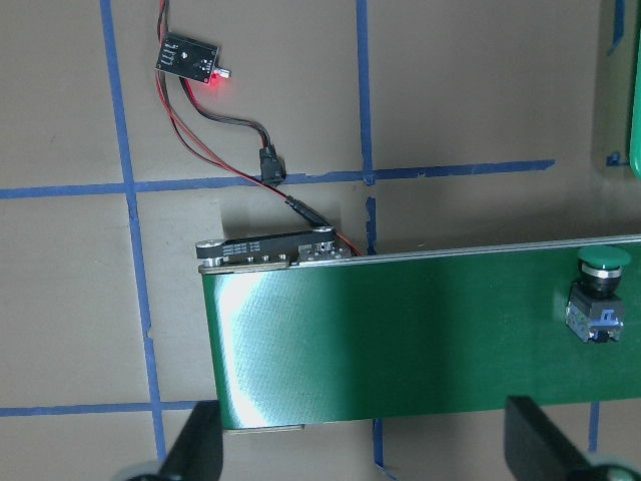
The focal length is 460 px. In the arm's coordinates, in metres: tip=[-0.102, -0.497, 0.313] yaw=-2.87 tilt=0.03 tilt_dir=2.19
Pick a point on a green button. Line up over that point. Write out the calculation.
Green button: at (599, 256)
Going straight down, the gripper lands at: (336, 268)
Offset right in the image ≈ 0.225 m
Offset up in the image ≈ 0.007 m
Image right, in the arm's axes = (cos(yaw), sin(yaw)) = (cos(-2.87), sin(-2.87)) = (-0.963, -0.268)
Image up, in the arm's axes = (-sin(yaw), cos(yaw)) = (0.268, -0.963)
Move = offset right · image right + offset up · image up = 0.225 · (-0.963, -0.268) + 0.007 · (0.268, -0.963) = (-0.215, -0.067) m
Goal = tip + move = (-0.102, -0.497) + (-0.215, -0.067) = (-0.317, -0.564) m
Length of the move = √((-0.215)² + (-0.067)²) = 0.225 m
Already lined up (within 0.02 m)? 0.225 ≥ 0.02, so no
